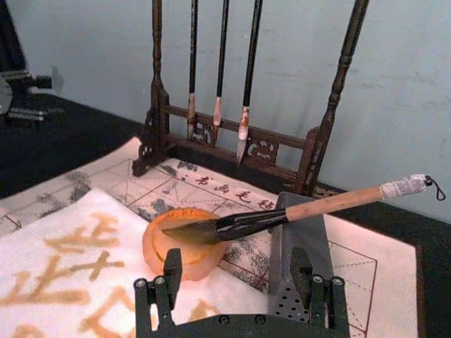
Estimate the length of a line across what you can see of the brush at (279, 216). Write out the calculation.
Real size ≈ 23.9 cm
Endpoints: (176, 239), (431, 183)
Size in the image = √((431 - 176)² + (239 - 183)²) = 261 px
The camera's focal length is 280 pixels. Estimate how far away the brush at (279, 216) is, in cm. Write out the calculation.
Depth = focal length × real size / size in the image = 280 × 23.9 / 261 = 25.6 cm
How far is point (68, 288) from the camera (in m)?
0.264
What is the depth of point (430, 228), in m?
0.384
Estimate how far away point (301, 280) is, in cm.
14.5
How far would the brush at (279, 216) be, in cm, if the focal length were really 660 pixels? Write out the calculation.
Depth = focal length × real size / size in the image = 660 × 23.9 / 261 = 60.4 cm
